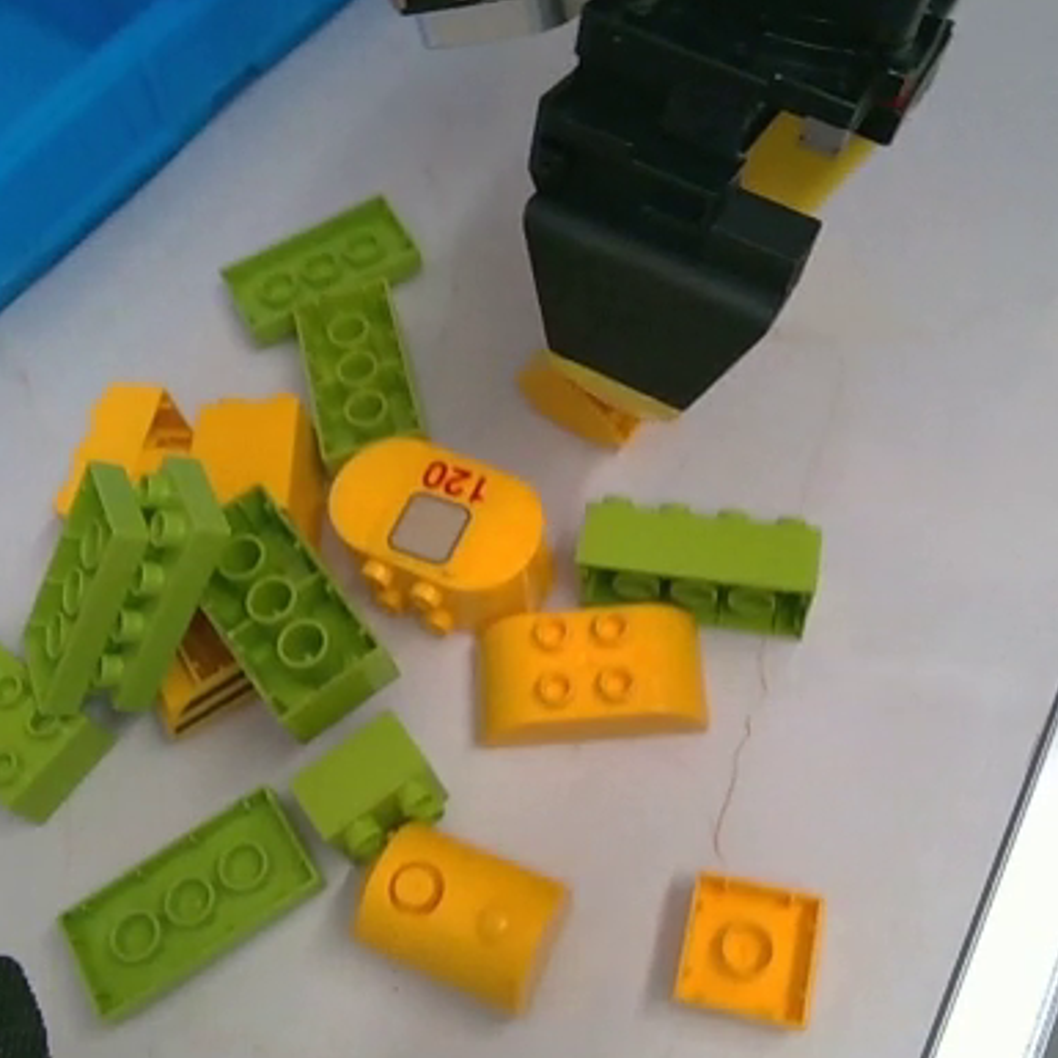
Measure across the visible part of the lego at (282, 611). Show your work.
True size ≈ 3.3 cm
Opposite edges: (228, 650), (331, 578)
Size in pixels = √((331 − 228)² + (650 − 578)²) = 126 px
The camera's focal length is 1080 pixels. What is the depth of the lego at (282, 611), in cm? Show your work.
Distance from the camera = focal length × true size / size in pixels = 1080 × 3.3 / 126 = 28.3 cm
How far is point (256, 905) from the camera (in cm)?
28.1
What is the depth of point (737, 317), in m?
0.230
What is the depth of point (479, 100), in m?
0.412
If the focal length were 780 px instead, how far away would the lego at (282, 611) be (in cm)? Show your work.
Distance from the camera = focal length × true size / size in pixels = 780 × 3.3 / 126 = 20.4 cm
